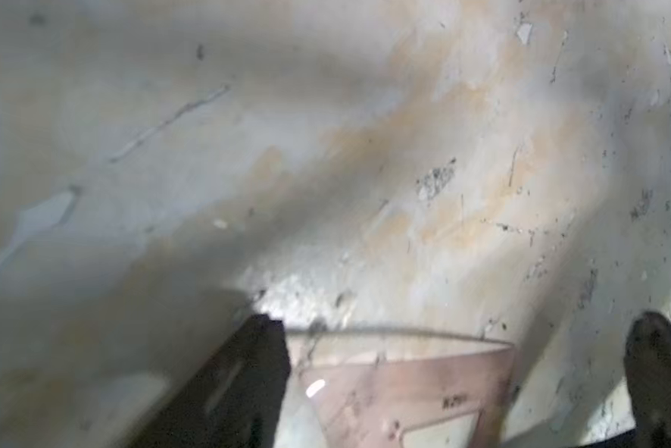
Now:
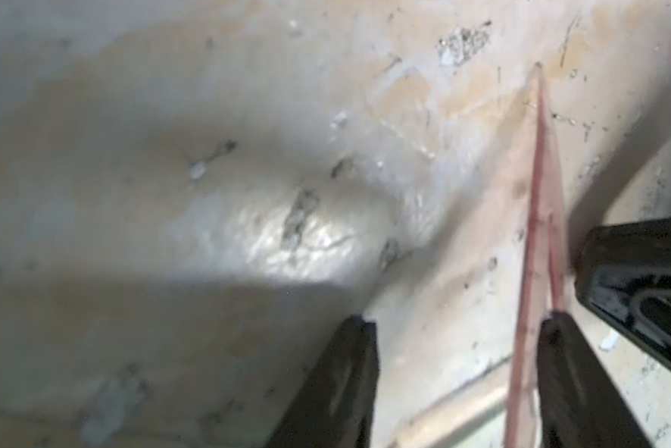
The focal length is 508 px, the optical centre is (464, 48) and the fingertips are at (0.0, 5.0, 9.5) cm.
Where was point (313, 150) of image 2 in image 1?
[322, 287]
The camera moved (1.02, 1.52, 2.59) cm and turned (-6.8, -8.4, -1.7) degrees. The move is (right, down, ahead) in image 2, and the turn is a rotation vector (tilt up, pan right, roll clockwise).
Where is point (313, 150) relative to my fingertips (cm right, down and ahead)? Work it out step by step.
Match in image 1: (322, 287)
Lens distortion: small
Corrected for the turn = (322, 287) rotated by (6.8, 8.4, 1.7) degrees = (399, 208)
Parallax in x = 399 - 313 = 86 px
Pixels from centre = 399 - 464 = -65 px
Depth = (focal length × move right - pixels from centre × move ahead) / parallax = (508 × 1.02 - (-65) × 2.59) / 86 = (518.16 - (-168.35)) / 86 = 686.51 / 86 = 8.0 cm
Right of the camera = (x - centre x) × depth / focal length = (313 - 464) × 8.0 / 508 = -2.4 cm
Down from the camera = (y - centre y) × depth / focal length = (150 - 48) × 8.0 / 508 = 1.6 cm
From the fingertips = (right, down, depth) - fingertips = (-2.4, 1.6, 8.0) - (0.0, 5.0, 9.5) = (-2.4, -3.4, -1.5) cm
Between the fingers? no
